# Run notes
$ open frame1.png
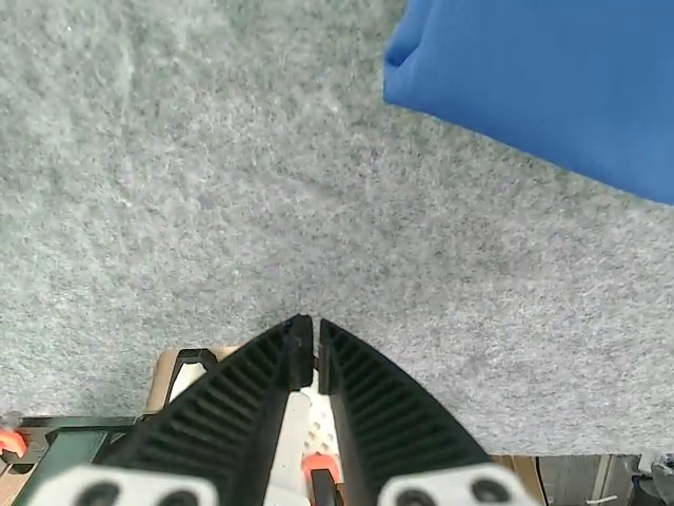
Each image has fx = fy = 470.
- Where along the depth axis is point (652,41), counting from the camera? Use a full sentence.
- The range from the camera to point (652,41) is 11.2 centimetres.
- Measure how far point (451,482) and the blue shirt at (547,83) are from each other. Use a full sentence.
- Point (451,482) and the blue shirt at (547,83) are 9.7 centimetres apart.
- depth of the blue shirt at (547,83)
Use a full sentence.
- The range from the camera to the blue shirt at (547,83) is 12.0 centimetres.
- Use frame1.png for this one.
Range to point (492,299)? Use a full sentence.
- The estimated depth of point (492,299) from the camera is 21.0 centimetres.
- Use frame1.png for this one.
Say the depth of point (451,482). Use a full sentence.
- The depth of point (451,482) is 7.5 centimetres.
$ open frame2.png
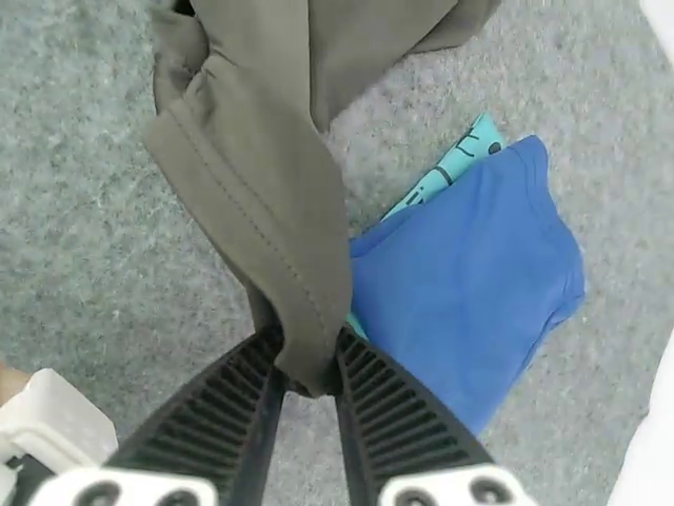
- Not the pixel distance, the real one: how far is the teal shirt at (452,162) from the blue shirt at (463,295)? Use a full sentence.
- Between the teal shirt at (452,162) and the blue shirt at (463,295), the distance is 9.0 centimetres.
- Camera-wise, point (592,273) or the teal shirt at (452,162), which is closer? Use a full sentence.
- Comparing point (592,273) with the teal shirt at (452,162), the nearer to the camera is the teal shirt at (452,162).
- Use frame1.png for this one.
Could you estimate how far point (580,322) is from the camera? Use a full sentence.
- The estimated depth of point (580,322) from the camera is 21.4 centimetres.
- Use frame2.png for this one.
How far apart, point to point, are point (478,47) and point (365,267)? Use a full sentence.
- Measured in 3D, the distance from point (478,47) to point (365,267) is 19.8 centimetres.
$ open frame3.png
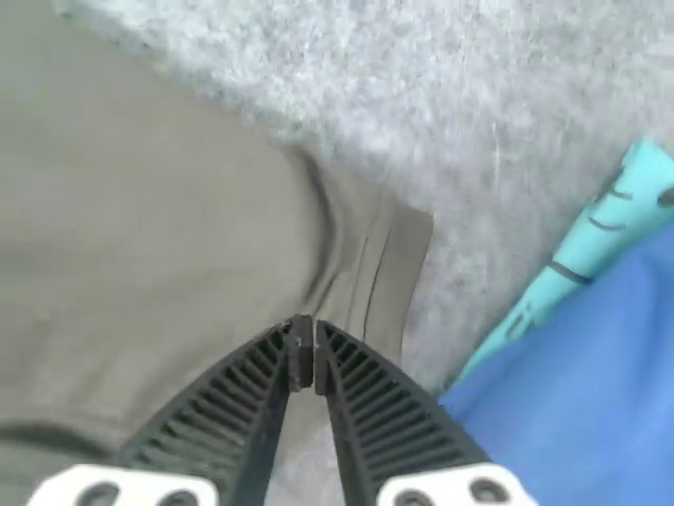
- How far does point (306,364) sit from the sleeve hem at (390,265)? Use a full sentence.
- Taking depth into account, the sleeve hem at (390,265) and point (306,364) are 10.0 centimetres apart.
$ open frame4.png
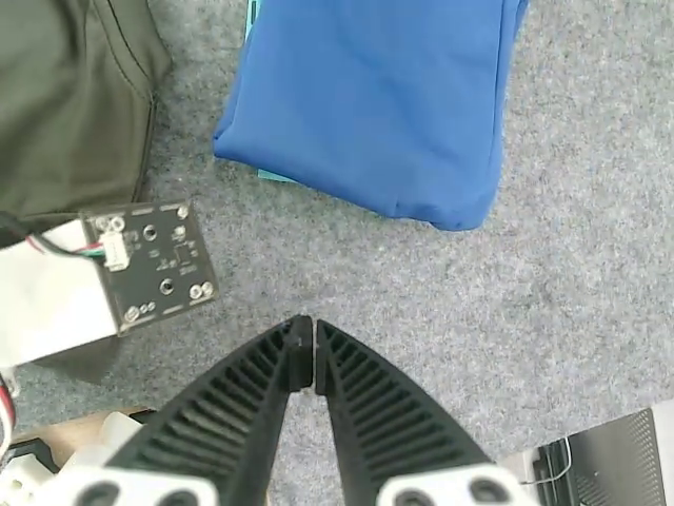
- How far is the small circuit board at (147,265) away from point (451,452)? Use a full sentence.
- The vector from the small circuit board at (147,265) to point (451,452) has a length of 12.3 centimetres.
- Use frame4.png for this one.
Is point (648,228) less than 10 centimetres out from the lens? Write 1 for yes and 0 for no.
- 0
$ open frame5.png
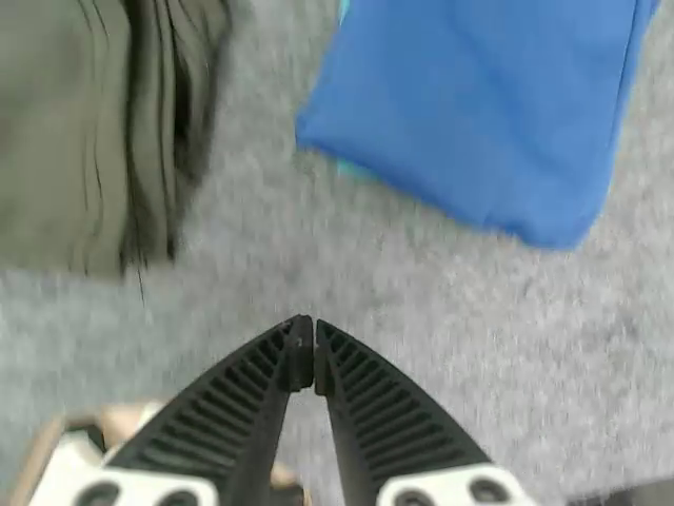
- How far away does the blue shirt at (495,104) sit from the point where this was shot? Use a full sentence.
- Relative to the camera, the blue shirt at (495,104) sits at a depth of 21.3 centimetres.
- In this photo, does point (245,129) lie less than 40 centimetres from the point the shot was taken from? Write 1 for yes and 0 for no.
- 1
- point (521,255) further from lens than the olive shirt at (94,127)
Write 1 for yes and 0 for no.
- 1
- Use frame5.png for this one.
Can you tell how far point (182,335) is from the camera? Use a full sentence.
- Point (182,335) has a depth from the camera of 23.6 centimetres.
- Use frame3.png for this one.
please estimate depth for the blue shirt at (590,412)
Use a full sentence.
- Looking through the camera, the blue shirt at (590,412) is about 18.3 centimetres away.
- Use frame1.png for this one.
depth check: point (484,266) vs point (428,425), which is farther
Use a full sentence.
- Comparing how far point (484,266) and point (428,425) are from the camera, the farther is point (484,266).
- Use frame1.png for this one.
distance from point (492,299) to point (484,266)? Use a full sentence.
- The direct distance between point (492,299) and point (484,266) works out to 1.9 centimetres.
